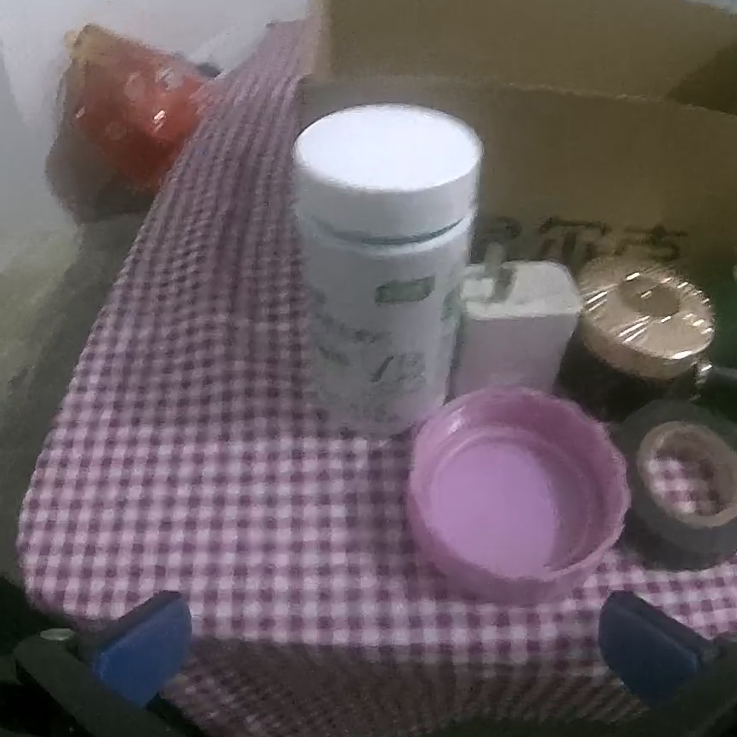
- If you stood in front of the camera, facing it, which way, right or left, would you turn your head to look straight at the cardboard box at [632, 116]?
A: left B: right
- A
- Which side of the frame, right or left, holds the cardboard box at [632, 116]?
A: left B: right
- B
